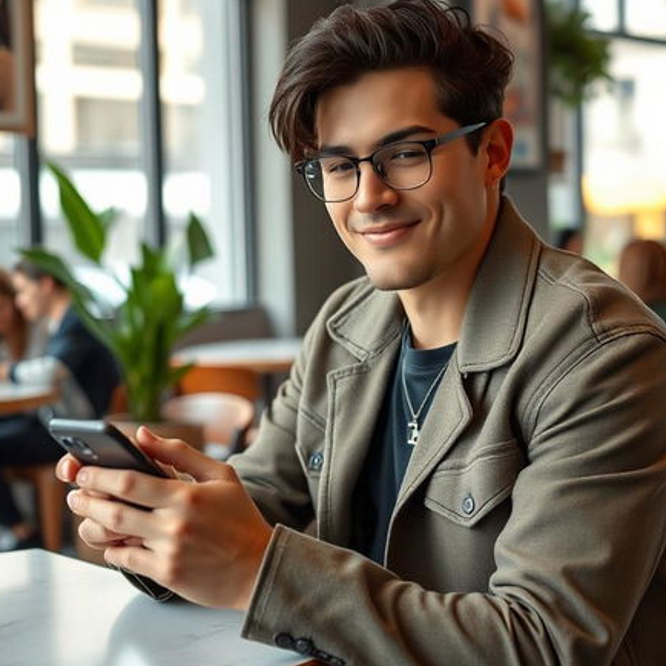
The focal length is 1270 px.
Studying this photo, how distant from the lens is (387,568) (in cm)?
137

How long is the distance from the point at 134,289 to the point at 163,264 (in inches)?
5.3

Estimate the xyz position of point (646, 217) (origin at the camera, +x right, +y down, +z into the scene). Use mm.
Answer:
(2372, -876, 9561)

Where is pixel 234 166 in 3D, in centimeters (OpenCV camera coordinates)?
(-53, -89, 681)

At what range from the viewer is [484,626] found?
1173 mm

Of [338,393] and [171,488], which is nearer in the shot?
[171,488]

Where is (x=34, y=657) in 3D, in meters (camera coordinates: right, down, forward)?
(-0.29, 0.31, 1.23)

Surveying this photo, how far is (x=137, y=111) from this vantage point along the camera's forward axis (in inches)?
249

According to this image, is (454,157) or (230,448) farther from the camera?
(230,448)

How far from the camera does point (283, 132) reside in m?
1.55

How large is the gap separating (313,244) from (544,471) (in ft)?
18.2

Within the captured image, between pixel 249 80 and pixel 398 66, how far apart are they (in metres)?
5.43

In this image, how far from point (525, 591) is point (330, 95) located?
0.61 m

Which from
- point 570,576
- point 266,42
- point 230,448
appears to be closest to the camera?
point 570,576

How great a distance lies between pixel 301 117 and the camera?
1508 millimetres

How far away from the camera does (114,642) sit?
127cm

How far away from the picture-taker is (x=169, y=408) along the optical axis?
3996mm

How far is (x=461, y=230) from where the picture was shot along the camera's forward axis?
1.47 metres

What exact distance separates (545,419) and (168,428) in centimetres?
275

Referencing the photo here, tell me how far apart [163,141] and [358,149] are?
5.07m

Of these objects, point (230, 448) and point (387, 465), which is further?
point (230, 448)

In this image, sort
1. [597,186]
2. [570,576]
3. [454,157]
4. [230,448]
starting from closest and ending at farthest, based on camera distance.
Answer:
[570,576], [454,157], [230,448], [597,186]

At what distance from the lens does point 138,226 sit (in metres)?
6.34
